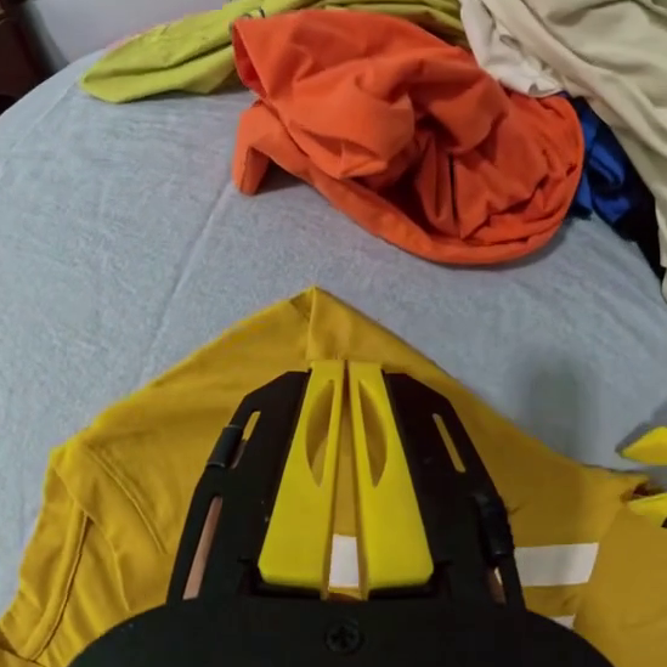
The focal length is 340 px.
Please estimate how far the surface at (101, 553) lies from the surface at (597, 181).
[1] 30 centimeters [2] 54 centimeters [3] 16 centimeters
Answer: 2
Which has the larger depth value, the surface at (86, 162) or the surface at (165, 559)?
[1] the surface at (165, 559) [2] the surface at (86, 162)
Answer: 2
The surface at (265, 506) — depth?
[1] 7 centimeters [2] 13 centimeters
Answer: 1
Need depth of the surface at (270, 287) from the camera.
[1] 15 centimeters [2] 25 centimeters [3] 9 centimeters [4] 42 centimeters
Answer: 2
